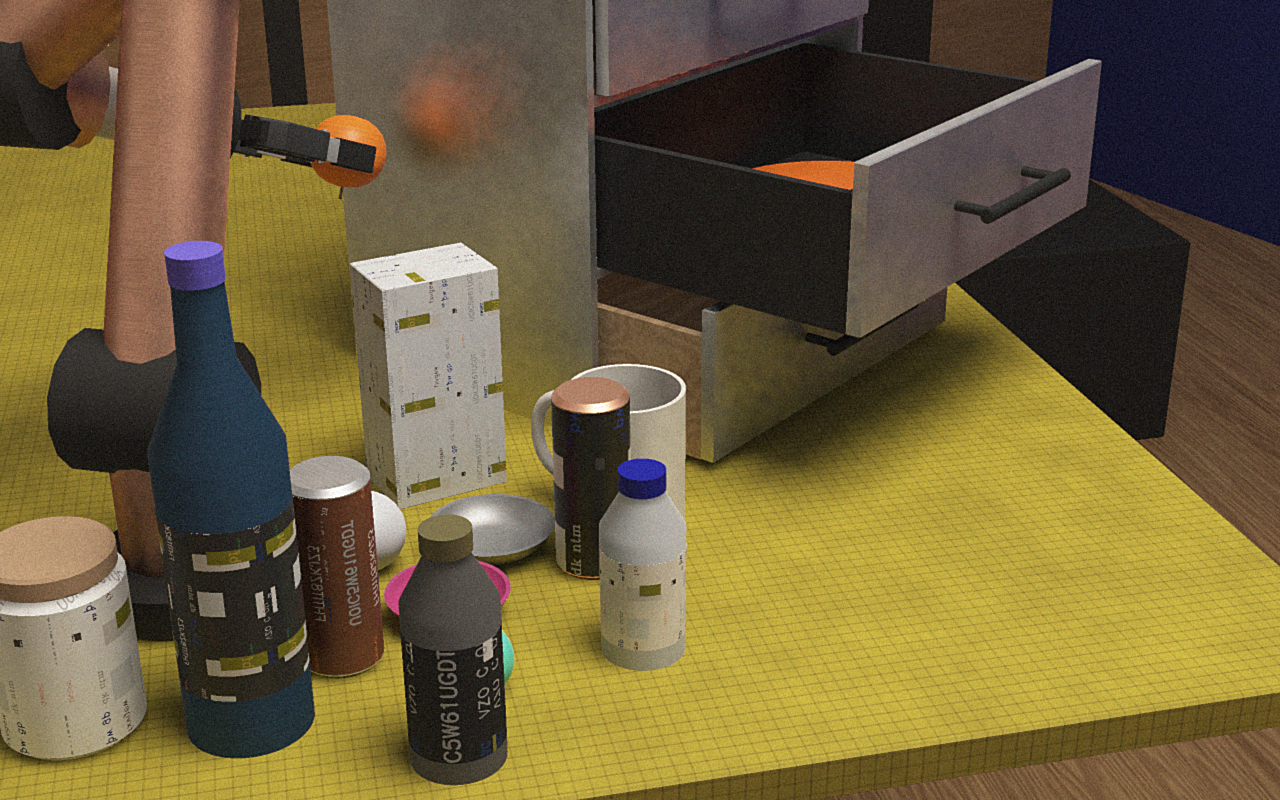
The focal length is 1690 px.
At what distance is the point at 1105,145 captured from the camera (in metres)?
4.649

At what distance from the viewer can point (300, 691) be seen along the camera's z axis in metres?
0.997

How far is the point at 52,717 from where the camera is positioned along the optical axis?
3.175 ft

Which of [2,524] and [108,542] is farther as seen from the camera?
[2,524]

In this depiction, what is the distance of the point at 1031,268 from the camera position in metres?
3.007

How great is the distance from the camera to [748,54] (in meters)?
1.403

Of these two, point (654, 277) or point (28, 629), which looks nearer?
point (28, 629)

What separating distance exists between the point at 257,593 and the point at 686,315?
0.713 metres

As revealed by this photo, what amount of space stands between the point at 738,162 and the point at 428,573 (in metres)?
0.696

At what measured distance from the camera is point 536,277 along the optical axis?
134.6 cm

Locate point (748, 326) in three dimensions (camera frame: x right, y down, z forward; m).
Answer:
(0.084, -0.057, 1.300)

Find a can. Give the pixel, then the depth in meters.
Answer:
[338,565], 1.025 meters

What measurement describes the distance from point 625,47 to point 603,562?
16.31 inches

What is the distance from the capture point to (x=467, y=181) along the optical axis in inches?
53.50

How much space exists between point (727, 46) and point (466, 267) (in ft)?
0.981

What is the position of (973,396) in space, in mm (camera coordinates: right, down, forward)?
(285, -3, 1442)

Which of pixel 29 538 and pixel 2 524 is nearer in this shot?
pixel 29 538

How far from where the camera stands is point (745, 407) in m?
1.327
